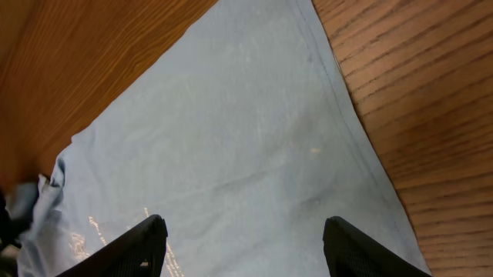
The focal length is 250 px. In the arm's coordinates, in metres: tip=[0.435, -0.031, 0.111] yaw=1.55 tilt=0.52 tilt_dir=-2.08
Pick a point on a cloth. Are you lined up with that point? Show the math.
Cloth: at (226, 148)
Going straight down, the gripper lands at: (311, 156)
Error right in the image ≈ -0.079 m
Error up in the image ≈ -0.003 m
Image right, in the arm's axes = (cos(yaw), sin(yaw)) = (cos(1.55), sin(1.55)) = (0.021, 1.000)
Image up, in the arm's axes = (-sin(yaw), cos(yaw)) = (-1.000, 0.021)
Move = error right × image right + error up × image up = -0.079 × (0.021, 1.000) + (-0.003) × (-1.000, 0.021) = (0.001, -0.079) m
Target = tip + move = (0.435, -0.031) + (0.001, -0.079) = (0.436, -0.110) m
Length of the move = √(0.001² + (-0.079)²) = 0.079 m
Lined up (within 0.02 m)? 0.079 ≥ 0.02, so no
